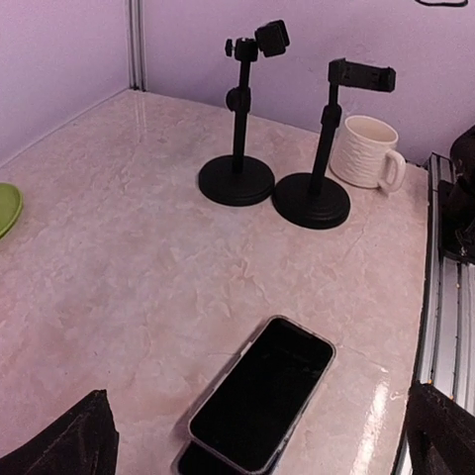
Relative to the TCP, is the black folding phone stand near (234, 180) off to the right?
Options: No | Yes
No
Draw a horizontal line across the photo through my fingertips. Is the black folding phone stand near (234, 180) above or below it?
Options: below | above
above
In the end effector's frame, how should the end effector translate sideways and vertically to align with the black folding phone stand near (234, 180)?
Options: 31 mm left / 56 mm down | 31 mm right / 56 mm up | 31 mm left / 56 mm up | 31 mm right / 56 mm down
31 mm left / 56 mm down
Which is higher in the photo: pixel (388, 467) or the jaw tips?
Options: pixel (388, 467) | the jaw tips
the jaw tips
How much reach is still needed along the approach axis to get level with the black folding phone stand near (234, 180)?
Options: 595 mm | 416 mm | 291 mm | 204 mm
416 mm
